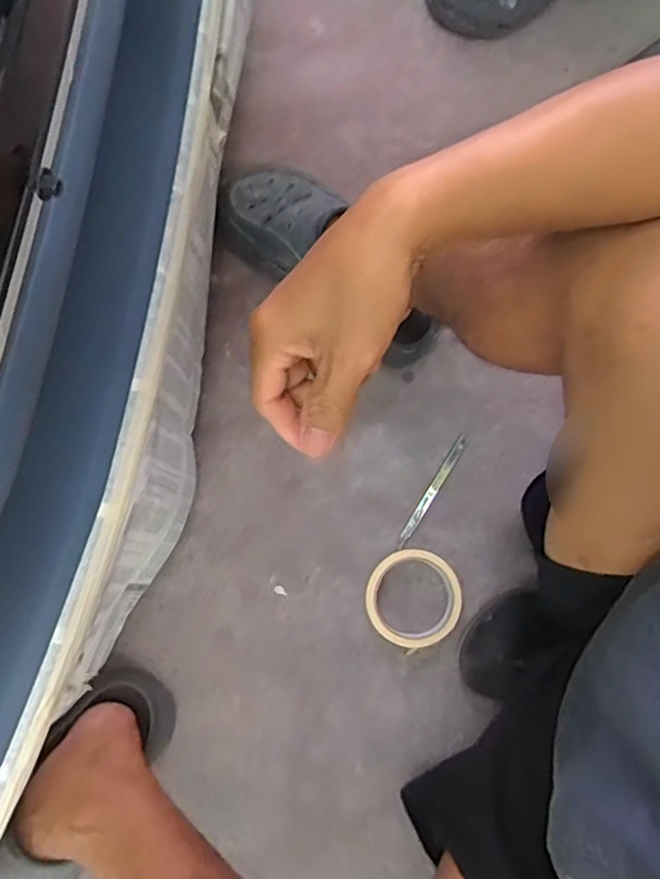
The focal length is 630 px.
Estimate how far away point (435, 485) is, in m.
0.683
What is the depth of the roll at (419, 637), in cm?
65.1
